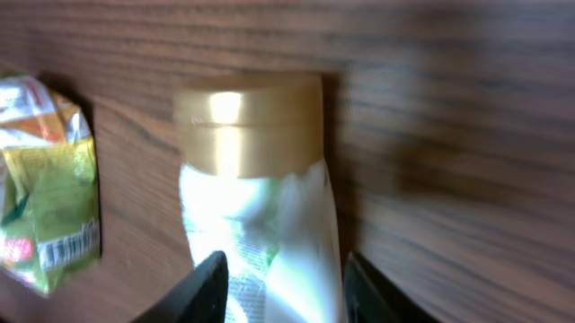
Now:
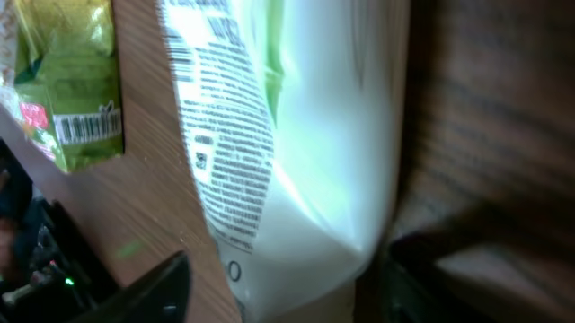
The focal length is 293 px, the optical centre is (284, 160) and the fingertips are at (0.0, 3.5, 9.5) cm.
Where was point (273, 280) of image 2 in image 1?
out of view
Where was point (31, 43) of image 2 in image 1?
[19, 185]
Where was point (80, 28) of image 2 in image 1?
[64, 164]
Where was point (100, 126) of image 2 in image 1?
[82, 241]
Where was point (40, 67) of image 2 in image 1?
[27, 204]
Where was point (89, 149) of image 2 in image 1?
[70, 265]
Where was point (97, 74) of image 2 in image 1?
[81, 199]
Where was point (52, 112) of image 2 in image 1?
[37, 241]
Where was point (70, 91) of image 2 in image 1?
[56, 219]
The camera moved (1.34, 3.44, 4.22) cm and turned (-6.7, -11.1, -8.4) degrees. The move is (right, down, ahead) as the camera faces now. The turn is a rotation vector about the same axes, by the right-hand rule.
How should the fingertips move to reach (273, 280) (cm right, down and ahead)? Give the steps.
Match in image 1: out of view, so can't triangulate
Estimated depth ≈ 7.3 cm
Right of the camera = (x - centre x) * depth / focal length = (273 - 284) * 7.3 / 293 = -0.3 cm
Down from the camera = (y - centre y) * depth / focal length = (280 - 160) * 7.3 / 293 = 3.0 cm
Offset = (right, down, depth) - fingertips = (-0.3, 3.0, 7.3) - (0.0, 3.5, 9.5) = (-0.3, -0.5, -2.2) cm
Between the fingers? maybe
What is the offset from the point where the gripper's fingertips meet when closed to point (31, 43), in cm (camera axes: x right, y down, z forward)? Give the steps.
Match in image 1: (19, 185)
Lens distortion: small
With the camera's turn undone = (19, 185) rotated by (6.7, 11.1, 8.4) degrees = (109, 120)
Disparity in x = 109 - 31 = 78 px
Pixels from centre = 109 - 284 = -175 px
Depth = (focal length * move right - pixels from centre * move ahead) / disparity = (293 * 1.34 - (-175) * 4.22) / 78 = (392.62 - (-738.5)) / 78 = 1131.12 / 78 = 14.5 cm
Right of the camera ≈ -12.7 cm
Down from the camera ≈ -5.9 cm
Offset = (right, down, depth) - fingertips = (-12.7, -5.9, 14.5) - (0.0, 3.5, 9.5) = (-12.7, -9.4, 5.0) cm
Between the fingers? no
